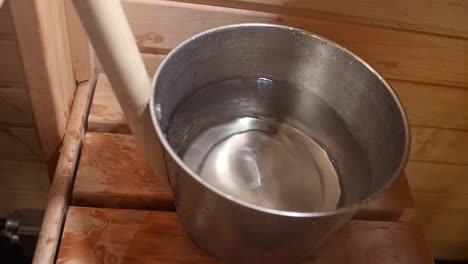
how long is the wooden plank at (x=145, y=189) actually, not in the image
[a] 0.738 m [b] 0.352 m
Answer: [b] 0.352 m
How wide does the hand have to open to take the wooden plank at (x=145, y=189)?
[a] 0.085 m [b] 0.050 m
Answer: [a] 0.085 m
How much is the width of the metal bucket rim?
[a] 0.211 m [b] 0.312 m
Answer: [a] 0.211 m
The metal bucket rim and the wooden plank at (x=145, y=189): which is further from the camera?
[a] the metal bucket rim [b] the wooden plank
Answer: [b] the wooden plank
how far the wooden plank at (x=145, y=189) from the metal bucket rim at (x=253, y=205)
[a] 0.208 m [b] 0.400 m
Answer: [a] 0.208 m
